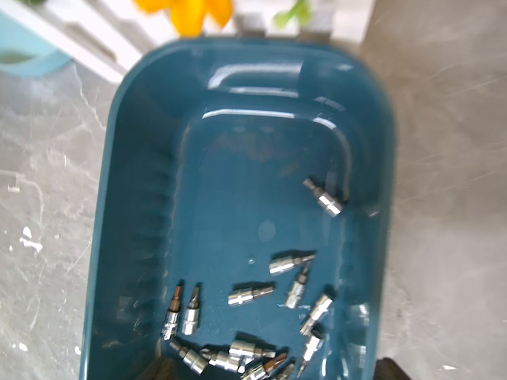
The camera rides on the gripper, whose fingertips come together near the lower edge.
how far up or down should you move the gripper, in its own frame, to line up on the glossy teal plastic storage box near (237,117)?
Shift 5.4 cm up.
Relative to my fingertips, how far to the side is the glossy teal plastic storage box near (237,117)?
Should be 2.7 cm to the left.
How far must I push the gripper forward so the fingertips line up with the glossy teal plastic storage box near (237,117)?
About 16.6 cm along the axis.
